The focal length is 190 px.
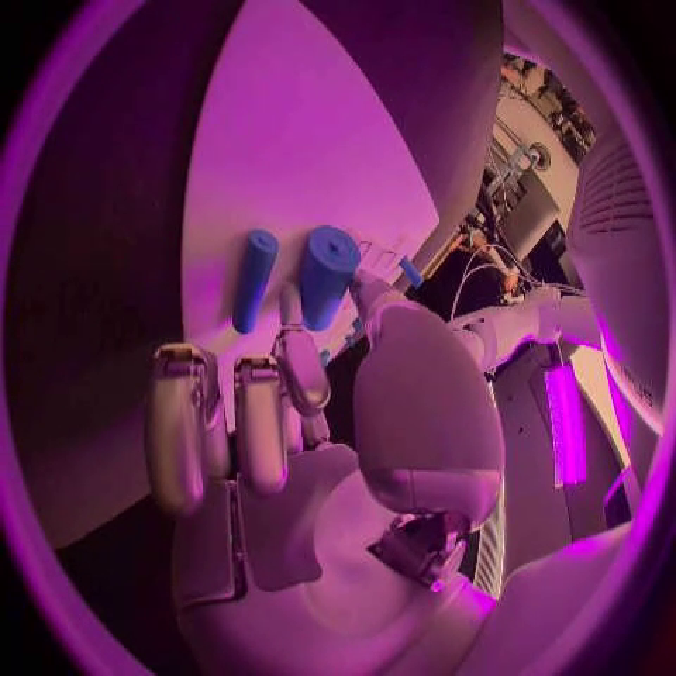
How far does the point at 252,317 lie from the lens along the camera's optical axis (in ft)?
0.32

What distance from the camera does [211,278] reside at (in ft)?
0.26

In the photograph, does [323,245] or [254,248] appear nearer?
[254,248]

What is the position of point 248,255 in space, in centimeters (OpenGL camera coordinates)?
(-3.8, 2.9, -7.7)

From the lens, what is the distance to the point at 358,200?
0.12 m

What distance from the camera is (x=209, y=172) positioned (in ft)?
0.15

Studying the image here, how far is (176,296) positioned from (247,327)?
4.1cm

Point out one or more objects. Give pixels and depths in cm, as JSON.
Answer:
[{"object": "slimmer blue peg", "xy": [252, 278], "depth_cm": 8.2}]

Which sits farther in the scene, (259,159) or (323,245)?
(323,245)

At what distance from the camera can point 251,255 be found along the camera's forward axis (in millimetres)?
76

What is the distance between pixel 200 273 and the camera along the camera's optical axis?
72 mm

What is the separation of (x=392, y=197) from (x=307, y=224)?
0.288ft

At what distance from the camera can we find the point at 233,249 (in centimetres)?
7.8

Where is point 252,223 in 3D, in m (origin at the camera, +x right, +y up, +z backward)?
(-0.037, 0.042, -0.076)

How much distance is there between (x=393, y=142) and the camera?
0.09 metres

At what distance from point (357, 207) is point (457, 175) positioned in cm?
22.1

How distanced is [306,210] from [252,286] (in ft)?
0.14

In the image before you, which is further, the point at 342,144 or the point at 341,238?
the point at 341,238
